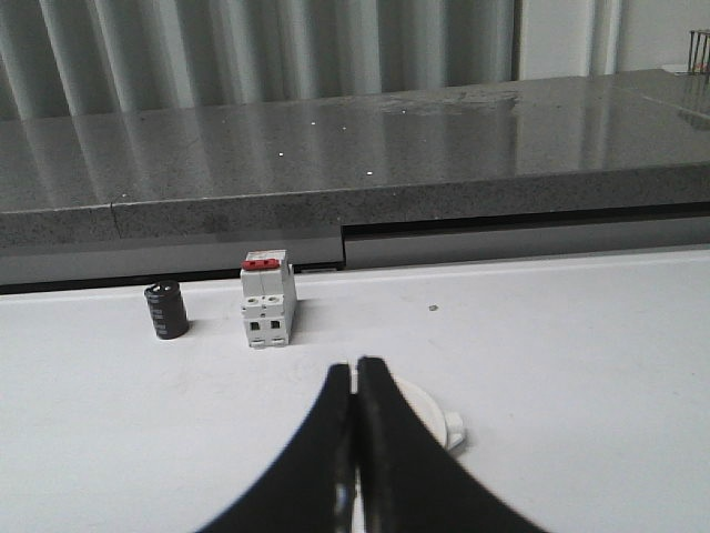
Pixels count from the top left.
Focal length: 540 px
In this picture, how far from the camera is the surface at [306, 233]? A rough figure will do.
23 inches

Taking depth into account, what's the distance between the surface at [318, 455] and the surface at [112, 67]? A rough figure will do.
43 inches

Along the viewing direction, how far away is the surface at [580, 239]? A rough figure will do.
23 inches

